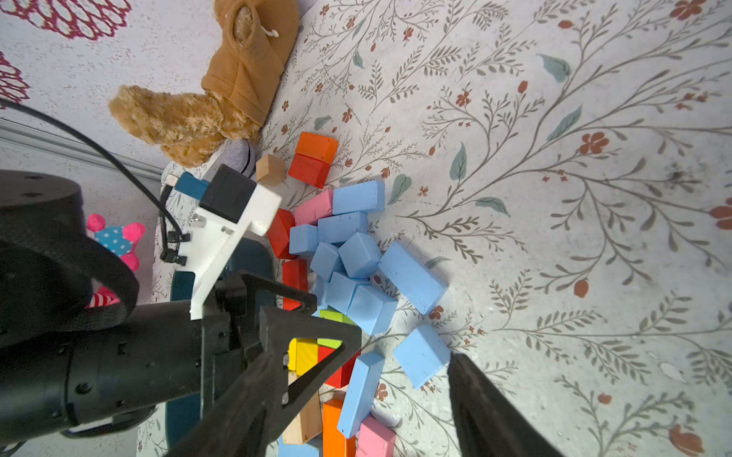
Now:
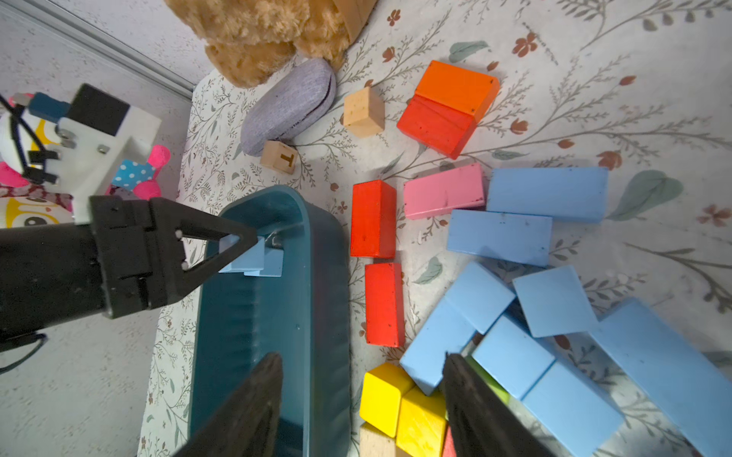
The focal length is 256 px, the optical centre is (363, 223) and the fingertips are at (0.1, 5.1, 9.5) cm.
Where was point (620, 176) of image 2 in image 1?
[390, 180]
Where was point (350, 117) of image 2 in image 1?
[259, 174]
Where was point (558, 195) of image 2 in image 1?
[360, 199]
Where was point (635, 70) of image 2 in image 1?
[390, 123]
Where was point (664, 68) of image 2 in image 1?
[400, 121]
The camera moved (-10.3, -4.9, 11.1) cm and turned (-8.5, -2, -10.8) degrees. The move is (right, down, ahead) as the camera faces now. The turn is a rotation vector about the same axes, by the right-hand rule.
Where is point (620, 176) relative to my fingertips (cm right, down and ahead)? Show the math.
In image 1: (390, 180)
Lens distortion: small
With the camera's turn undone = (390, 180) rotated by (8.5, 2, 10.8) degrees = (412, 147)
Disparity in x = 412 − 620 = -208 px
Pixels from centre = 412 − 363 = 49 px
Depth = (focal length × move right − pixels from centre × move ahead) / disparity = (256 × (-10.3) − 49 × 11.1) / (-208) = (-2636.8 − 543.9) / (-208) = -3180.7 / (-208) = 15.3 cm
Right of the camera ≈ 15.4 cm
Down from the camera ≈ -2.6 cm
Offset = (right, down, depth) − fingertips = (15.4, -2.6, 15.3) − (0.1, 5.1, 9.5) = (15.3, -7.7, 5.8) cm
Would the fingertips close on that exact spot? no
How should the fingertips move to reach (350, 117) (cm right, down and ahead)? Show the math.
In image 1: (259, 174)
Lens distortion: small
With the camera's turn undone = (259, 174) rotated by (8.5, 2, 10.8) degrees = (280, 116)
Disparity in x = 280 − 350 = -70 px
Pixels from centre = 280 − 363 = -83 px
Depth = (focal length × move right − pixels from centre × move ahead) / disparity = (256 × (-10.3) − (-83) × 11.1) / (-70) = (-2636.8 − (-921.3)) / (-70) = -1715.5 / (-70) = 24.5 cm
Right of the camera ≈ -1.3 cm
Down from the camera ≈ -9.6 cm
Offset = (right, down, depth) − fingertips = (-1.3, -9.6, 24.5) − (0.1, 5.1, 9.5) = (-1.4, -14.7, 15.0) cm
Would the fingertips close on that exact spot? no
